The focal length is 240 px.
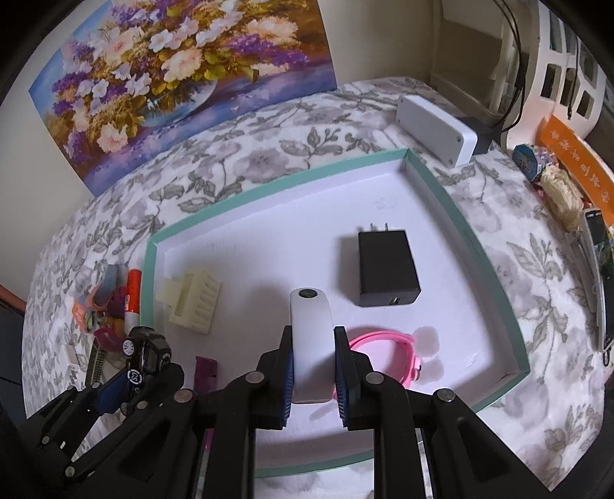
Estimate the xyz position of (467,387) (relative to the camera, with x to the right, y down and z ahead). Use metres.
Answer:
(0.118, 0.088, 0.134)

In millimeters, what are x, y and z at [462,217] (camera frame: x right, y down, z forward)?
(125, -44, 163)

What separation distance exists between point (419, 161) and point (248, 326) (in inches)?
8.51

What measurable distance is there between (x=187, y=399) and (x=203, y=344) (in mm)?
134

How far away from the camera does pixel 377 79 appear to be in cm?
34.5

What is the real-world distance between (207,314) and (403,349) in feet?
0.520

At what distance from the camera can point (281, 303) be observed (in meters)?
0.187

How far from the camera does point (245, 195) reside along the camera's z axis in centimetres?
20.9

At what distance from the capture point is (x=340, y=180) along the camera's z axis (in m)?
0.222

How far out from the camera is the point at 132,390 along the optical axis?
10.5cm

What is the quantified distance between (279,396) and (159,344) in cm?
10.7

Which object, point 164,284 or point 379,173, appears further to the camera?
point 379,173

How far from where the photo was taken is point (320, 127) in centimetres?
28.0

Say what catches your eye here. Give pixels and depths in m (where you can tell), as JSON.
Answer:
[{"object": "white box", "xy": [435, 128], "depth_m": 0.207}, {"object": "tray", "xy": [476, 247], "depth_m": 0.154}, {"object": "black charger", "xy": [385, 266], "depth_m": 0.155}, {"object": "pink watch band", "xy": [387, 345]}, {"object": "white curved band", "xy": [310, 345]}]

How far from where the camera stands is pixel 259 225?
8.79 inches

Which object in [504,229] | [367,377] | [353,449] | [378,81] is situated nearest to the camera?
[367,377]

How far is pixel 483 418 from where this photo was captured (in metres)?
0.120

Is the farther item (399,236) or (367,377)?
(399,236)
